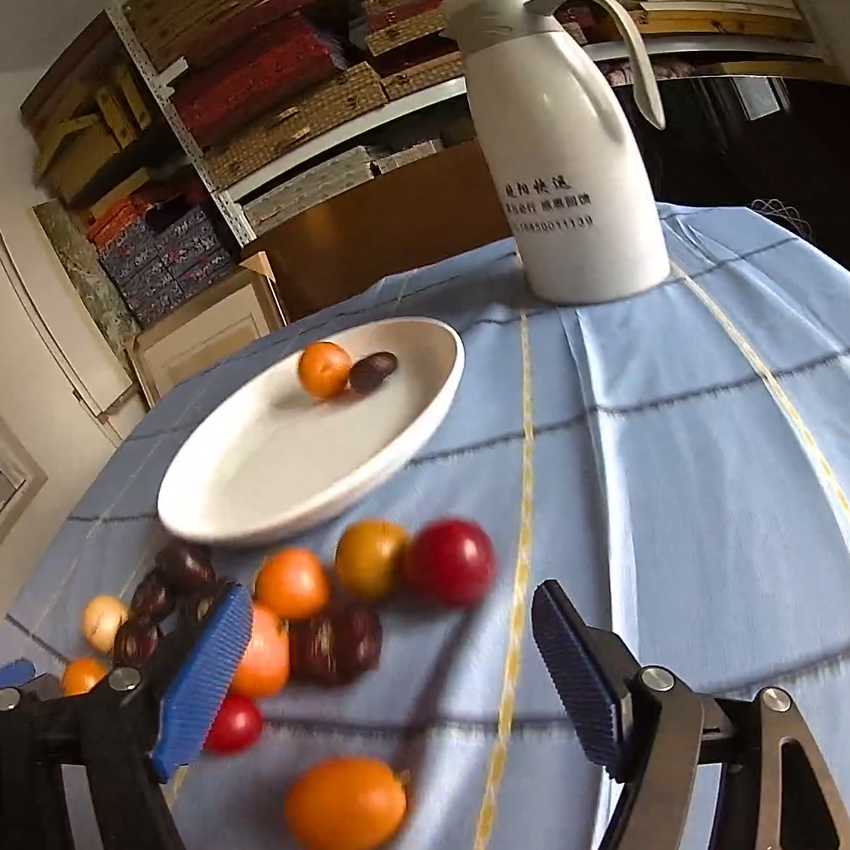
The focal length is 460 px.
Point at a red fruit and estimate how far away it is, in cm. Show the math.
Location: (450, 560)
Opposite edges: (411, 541), (493, 579)
Apparent size = √((493 - 411)² + (579 - 541)²) = 90 px
True size ≈ 3.7 cm
Distance = focal length × true size / apparent size = 460 × 3.7 / 90 = 18.9 cm
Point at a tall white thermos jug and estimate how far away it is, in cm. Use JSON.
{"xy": [552, 127], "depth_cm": 25.3}
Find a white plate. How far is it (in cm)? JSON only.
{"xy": [273, 464], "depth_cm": 34.6}
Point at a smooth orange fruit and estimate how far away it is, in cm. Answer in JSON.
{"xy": [343, 806], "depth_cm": 11.3}
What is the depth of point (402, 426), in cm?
30.7
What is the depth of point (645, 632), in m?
0.14
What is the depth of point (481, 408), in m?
0.29
